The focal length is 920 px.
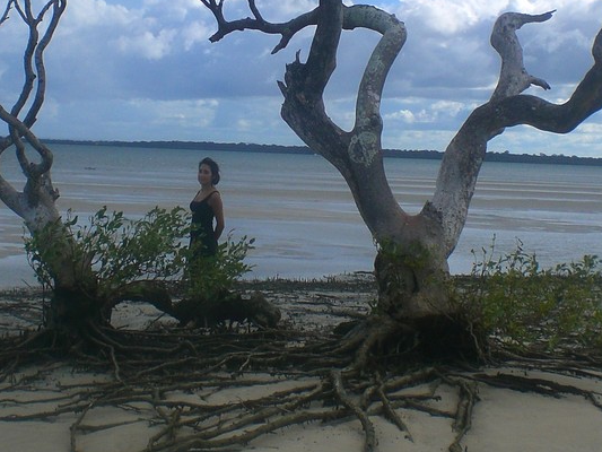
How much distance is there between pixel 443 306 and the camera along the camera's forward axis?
698cm

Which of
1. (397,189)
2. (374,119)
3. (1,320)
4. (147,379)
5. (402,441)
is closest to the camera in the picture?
(402,441)

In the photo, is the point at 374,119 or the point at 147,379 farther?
the point at 374,119

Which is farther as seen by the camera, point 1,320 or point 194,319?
point 1,320

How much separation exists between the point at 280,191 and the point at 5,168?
32074mm

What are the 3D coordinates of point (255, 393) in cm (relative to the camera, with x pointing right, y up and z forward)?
(-31, -115, 640)

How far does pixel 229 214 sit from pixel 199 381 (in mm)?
23337

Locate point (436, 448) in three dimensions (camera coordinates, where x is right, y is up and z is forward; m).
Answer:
(0.79, -1.29, 5.41)

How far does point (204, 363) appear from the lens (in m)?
7.12

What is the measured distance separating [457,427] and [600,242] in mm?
20669

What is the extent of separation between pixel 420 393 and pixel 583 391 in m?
1.16

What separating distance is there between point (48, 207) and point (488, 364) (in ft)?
13.9

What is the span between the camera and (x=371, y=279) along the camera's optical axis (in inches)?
604

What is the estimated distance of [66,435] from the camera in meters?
5.54

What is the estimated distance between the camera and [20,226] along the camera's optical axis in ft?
74.2

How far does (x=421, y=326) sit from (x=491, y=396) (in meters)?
0.82

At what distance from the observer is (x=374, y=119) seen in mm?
7861

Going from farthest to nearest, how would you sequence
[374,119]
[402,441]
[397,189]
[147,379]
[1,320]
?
[397,189]
[1,320]
[374,119]
[147,379]
[402,441]

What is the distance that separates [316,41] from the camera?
25.8 ft

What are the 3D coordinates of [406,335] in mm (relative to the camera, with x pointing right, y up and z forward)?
(809, -833, 7083)

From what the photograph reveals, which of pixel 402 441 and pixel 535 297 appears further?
pixel 535 297

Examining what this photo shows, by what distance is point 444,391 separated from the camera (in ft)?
21.6

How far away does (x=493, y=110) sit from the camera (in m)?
7.93
